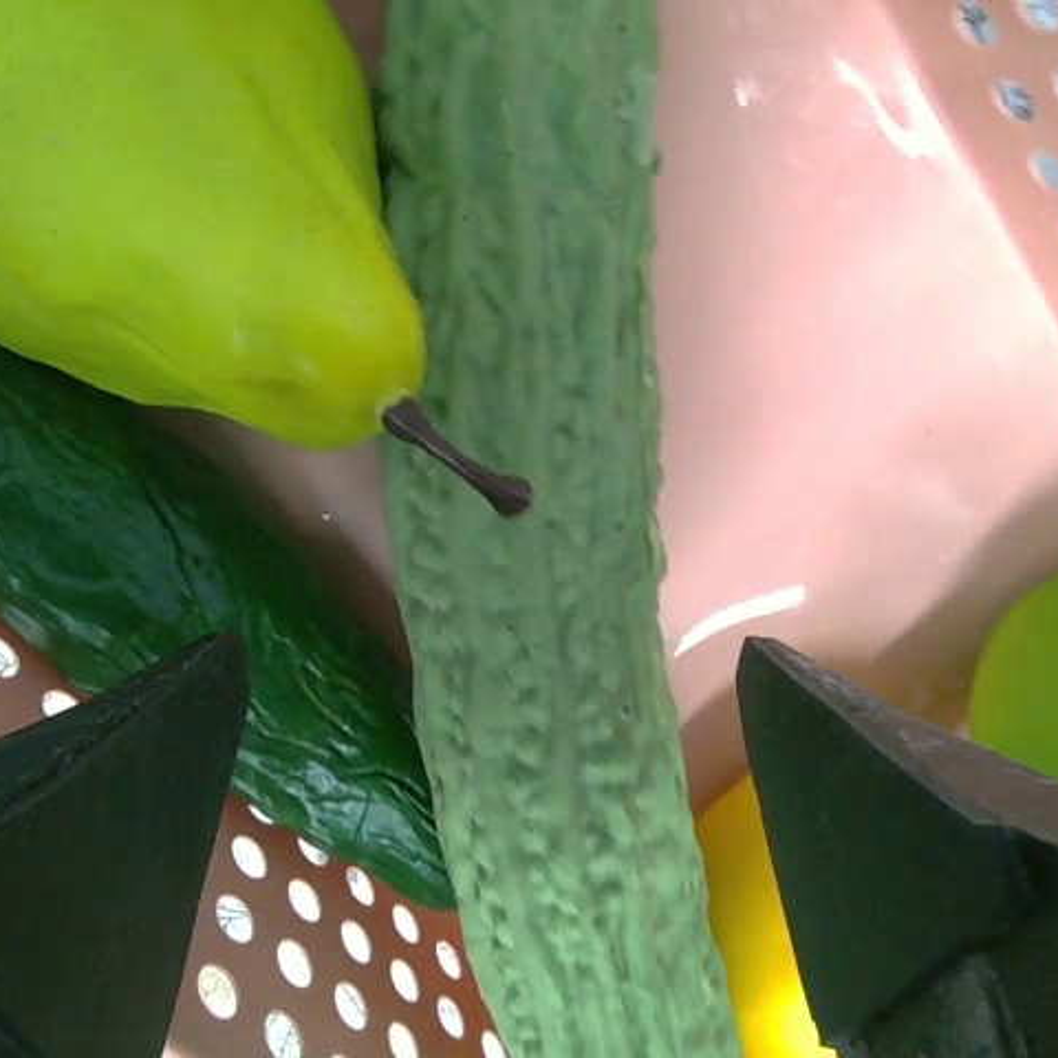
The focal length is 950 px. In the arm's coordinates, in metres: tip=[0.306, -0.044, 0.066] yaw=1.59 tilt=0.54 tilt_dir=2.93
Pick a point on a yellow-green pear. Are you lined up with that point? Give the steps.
Yellow-green pear: at (117, 199)
Going straight down, the gripper lands at: (489, 658)
Offset right in the picture ~ -0.044 m
Offset up in the picture ~ 0.068 m
Picture right, in the arm's axes = (cos(yaw), sin(yaw)) = (cos(1.59), sin(1.59)) = (-0.019, 1.000)
Picture up, in the arm's axes = (-sin(yaw), cos(yaw)) = (-1.000, -0.019)
Move = offset right * picture right + offset up * picture up = -0.044 * (-0.019, 1.000) + 0.068 * (-1.000, -0.019) = (-0.067, -0.045) m
Goal = tip + move = (0.306, -0.044) + (-0.067, -0.045) = (0.239, -0.089) m
Distance to move = sqrt((-0.067)**2 + (-0.045)**2) = 0.081 m
Lined up (within 0.02 m)? 0.081 >= 0.02, so no
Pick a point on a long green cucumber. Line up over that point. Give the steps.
Long green cucumber: at (534, 554)
Going straight down, the gripper lands at: (489, 658)
Offset right in the picture ~ 0.007 m
Offset up in the picture ~ 0.017 m
Picture right, in the arm's axes = (cos(yaw), sin(yaw)) = (cos(1.59), sin(1.59)) = (-0.019, 1.000)
Picture up, in the arm's axes = (-sin(yaw), cos(yaw)) = (-1.000, -0.019)
Move = offset right * picture right + offset up * picture up = 0.007 * (-0.019, 1.000) + 0.017 * (-1.000, -0.019) = (-0.017, 0.007) m
Goal = tip + move = (0.306, -0.044) + (-0.017, 0.007) = (0.289, -0.037) m
Distance to move = sqrt((-0.017)**2 + 0.007**2) = 0.018 m
Lined up to begin with (within 0.02 m)? 0.018 < 0.02, so yes
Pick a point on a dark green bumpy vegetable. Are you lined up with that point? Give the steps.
Dark green bumpy vegetable: at (25, 508)
Going straight down, the gripper lands at: (489, 658)
Offset right in the picture ~ -0.072 m
Offset up in the picture ~ 0.022 m
Picture right, in the arm's axes = (cos(yaw), sin(yaw)) = (cos(1.59), sin(1.59)) = (-0.019, 1.000)
Picture up, in the arm's axes = (-sin(yaw), cos(yaw)) = (-1.000, -0.019)
Move = offset right * picture right + offset up * picture up = -0.072 * (-0.019, 1.000) + 0.022 * (-1.000, -0.019) = (-0.021, -0.072) m
Goal = tip + move = (0.306, -0.044) + (-0.021, -0.072) = (0.285, -0.116) m
Distance to move = sqrt((-0.021)**2 + (-0.072)**2) = 0.075 m
Lined up (within 0.02 m)? 0.075 >= 0.02, so no
